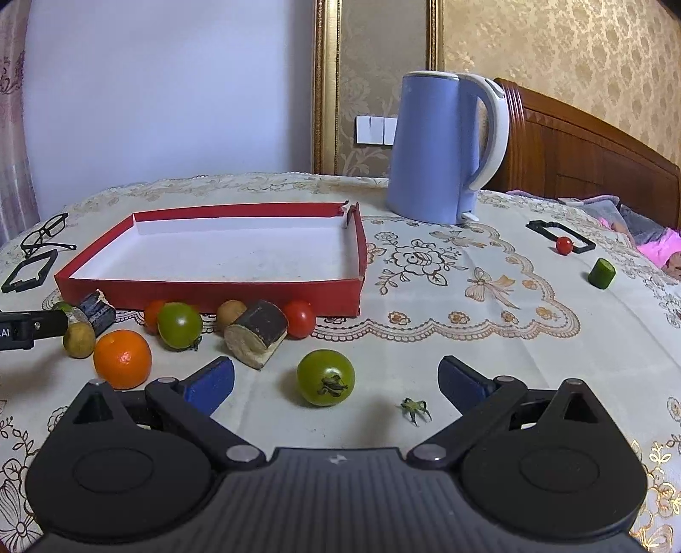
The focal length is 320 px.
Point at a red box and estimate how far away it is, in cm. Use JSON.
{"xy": [207, 256], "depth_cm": 33.2}
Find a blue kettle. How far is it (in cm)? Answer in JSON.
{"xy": [438, 173], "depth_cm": 41.2}
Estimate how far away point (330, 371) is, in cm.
16.6
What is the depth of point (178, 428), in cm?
6.6
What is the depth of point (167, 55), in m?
0.731
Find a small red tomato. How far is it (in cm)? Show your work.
Position in the image: (299, 312)
Opposite edges: (295, 300), (304, 337)
Size in the image = √((304 − 295)² + (337 − 300)²) = 38 px
Real size ≈ 2.7 cm
Depth = focal length × real size / size in the image = 320 × 2.7 / 38 = 22.7 cm
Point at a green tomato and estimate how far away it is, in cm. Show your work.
Position in the image: (324, 373)
Opposite edges: (320, 349), (331, 405)
Size in the image = √((331 − 320)² + (405 − 349)²) = 57 px
Real size ≈ 3.2 cm
Depth = focal length × real size / size in the image = 320 × 3.2 / 57 = 18.0 cm
